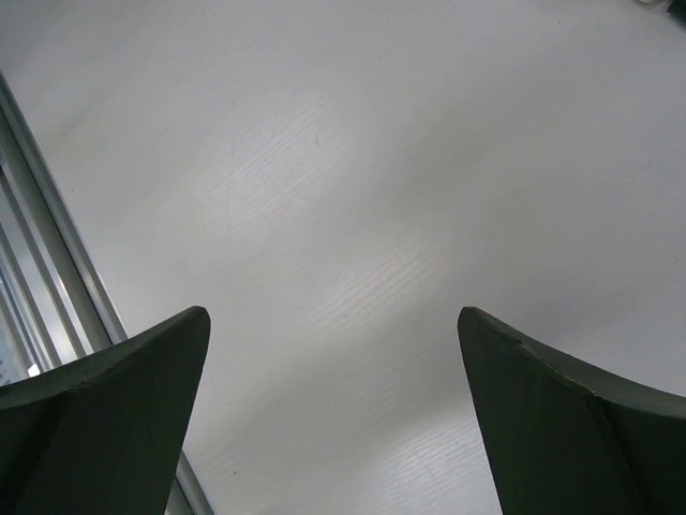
What distance is pixel x=21, y=459 from the camera at? [centimeters] Just the number.
6.2
Is pixel x=257, y=442 or pixel x=152, y=27 the nearer one?
pixel x=257, y=442
What's the distance to pixel x=635, y=425 from the camera position? [centimeters] Just the number.
6.2
Estimate the distance between the camera and pixel x=193, y=237. [centimeters] Just the number.
35.5
How far do you reckon pixel x=65, y=472 is from pixel x=635, y=425? [centimeters] Just the number.
9.3
